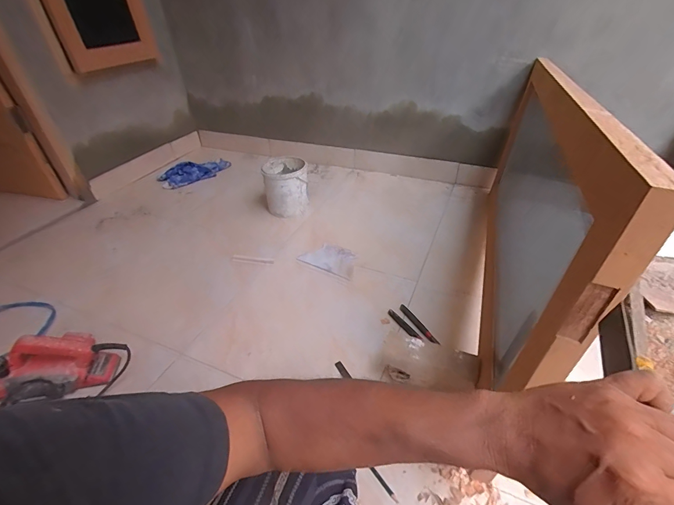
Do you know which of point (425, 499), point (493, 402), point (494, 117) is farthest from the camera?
point (494, 117)

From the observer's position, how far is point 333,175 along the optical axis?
1.66 m

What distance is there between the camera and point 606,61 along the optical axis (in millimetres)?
1085

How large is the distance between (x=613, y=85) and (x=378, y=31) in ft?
2.73

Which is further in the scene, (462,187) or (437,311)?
(462,187)

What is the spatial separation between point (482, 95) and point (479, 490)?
1287 mm

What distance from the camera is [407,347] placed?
0.74 meters

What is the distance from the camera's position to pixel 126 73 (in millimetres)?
1654

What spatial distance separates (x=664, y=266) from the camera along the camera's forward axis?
110.1 centimetres

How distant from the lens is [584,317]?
1.154 feet

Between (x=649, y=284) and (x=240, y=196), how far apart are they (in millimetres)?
1524

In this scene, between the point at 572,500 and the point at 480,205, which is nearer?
the point at 572,500

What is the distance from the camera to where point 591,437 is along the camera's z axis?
224mm

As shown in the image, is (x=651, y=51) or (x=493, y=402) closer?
(x=493, y=402)

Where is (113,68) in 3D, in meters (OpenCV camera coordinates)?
(-1.033, -0.848, 1.579)

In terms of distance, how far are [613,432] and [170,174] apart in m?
1.85

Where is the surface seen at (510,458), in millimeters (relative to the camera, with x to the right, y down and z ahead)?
(129, 154, 256)

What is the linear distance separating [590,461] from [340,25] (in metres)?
1.58

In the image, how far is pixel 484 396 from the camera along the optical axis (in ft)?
0.94

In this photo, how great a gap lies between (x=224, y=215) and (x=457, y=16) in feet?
3.78

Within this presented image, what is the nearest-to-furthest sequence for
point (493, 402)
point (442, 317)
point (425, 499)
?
point (493, 402) < point (425, 499) < point (442, 317)

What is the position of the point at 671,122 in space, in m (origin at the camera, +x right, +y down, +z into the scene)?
(1.097, -0.425, 1.121)

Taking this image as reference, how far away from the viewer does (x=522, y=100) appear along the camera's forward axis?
123.9 centimetres
